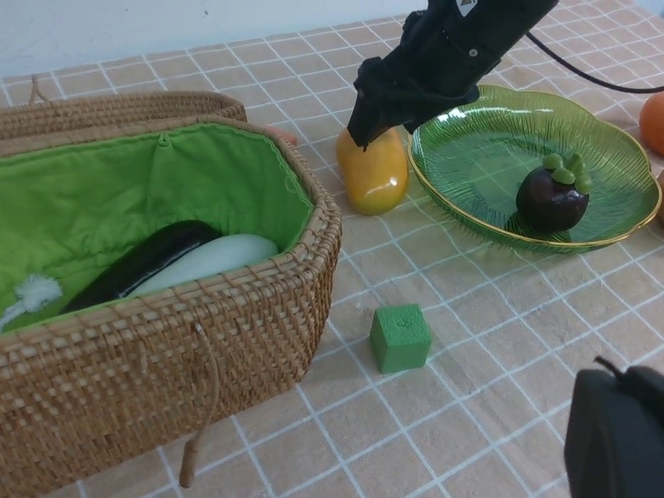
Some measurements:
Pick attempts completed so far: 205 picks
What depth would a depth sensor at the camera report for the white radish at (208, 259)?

The white radish at (208, 259) sits about 41.5 cm away.

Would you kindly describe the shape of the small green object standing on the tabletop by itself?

It is shaped like a cube.

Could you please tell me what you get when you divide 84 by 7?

It is 12

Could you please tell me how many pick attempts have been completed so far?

So far, 205 picks have been completed.

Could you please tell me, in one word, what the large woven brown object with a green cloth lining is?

Basket

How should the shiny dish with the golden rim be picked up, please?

Gently, keeping it level

